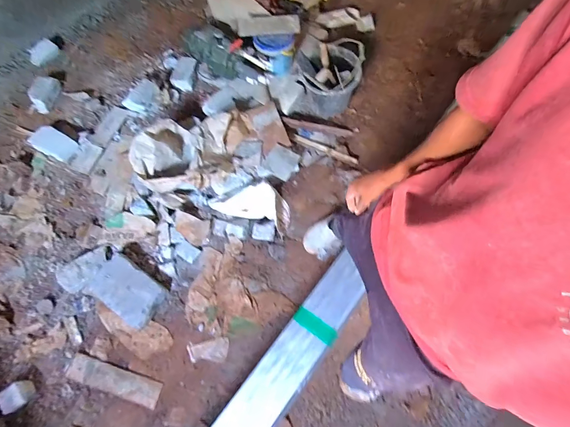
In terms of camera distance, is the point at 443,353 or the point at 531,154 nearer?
the point at 531,154

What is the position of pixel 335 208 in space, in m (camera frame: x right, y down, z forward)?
(0.248, -0.026, 1.494)

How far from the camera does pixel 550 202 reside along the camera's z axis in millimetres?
194

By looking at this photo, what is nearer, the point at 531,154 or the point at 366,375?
the point at 531,154

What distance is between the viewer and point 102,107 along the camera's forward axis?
171.2cm

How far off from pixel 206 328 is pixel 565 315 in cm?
133.0

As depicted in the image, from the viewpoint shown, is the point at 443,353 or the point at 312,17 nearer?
the point at 443,353

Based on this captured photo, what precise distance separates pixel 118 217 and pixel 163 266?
0.319 meters

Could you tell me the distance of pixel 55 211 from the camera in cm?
148.5

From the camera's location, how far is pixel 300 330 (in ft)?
3.581

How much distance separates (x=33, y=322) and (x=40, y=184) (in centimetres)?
68.4

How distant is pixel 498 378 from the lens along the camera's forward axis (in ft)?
1.043

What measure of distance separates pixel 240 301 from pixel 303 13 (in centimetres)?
148.1

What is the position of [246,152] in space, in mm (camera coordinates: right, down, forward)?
(-190, -300, 1479)

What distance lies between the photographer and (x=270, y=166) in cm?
148.5

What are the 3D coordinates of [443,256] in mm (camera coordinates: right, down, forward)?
(179, 48, 340)

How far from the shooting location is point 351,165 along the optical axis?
151.3 cm

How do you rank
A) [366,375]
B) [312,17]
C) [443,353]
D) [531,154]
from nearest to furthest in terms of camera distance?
[531,154]
[443,353]
[366,375]
[312,17]

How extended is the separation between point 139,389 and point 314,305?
784mm

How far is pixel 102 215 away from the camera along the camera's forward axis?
1475mm

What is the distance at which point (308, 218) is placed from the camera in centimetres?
149.7

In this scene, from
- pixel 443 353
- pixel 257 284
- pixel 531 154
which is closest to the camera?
pixel 531 154

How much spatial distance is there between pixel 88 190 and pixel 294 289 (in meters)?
1.152
